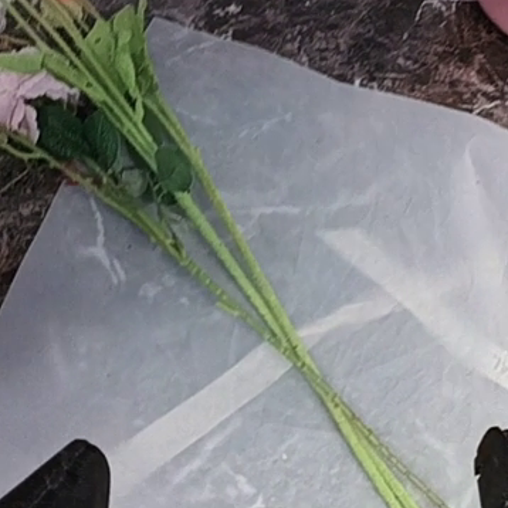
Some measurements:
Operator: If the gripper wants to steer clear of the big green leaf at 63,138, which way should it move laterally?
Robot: right
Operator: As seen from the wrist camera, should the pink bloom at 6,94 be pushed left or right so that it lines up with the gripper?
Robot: right
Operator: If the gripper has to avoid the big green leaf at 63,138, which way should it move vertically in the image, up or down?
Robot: down
